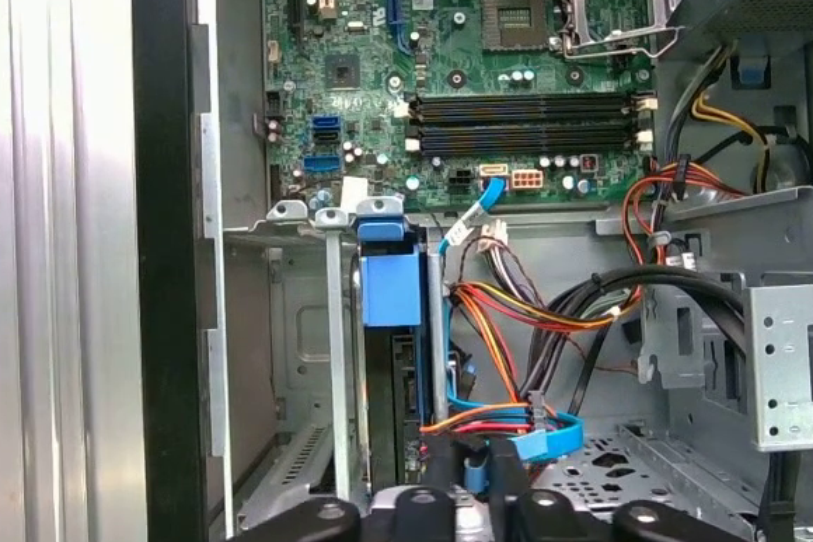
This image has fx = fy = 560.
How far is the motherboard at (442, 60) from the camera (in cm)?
36.0
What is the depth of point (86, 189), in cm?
37.0
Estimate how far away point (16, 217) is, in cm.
36.8
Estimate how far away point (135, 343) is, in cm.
36.9
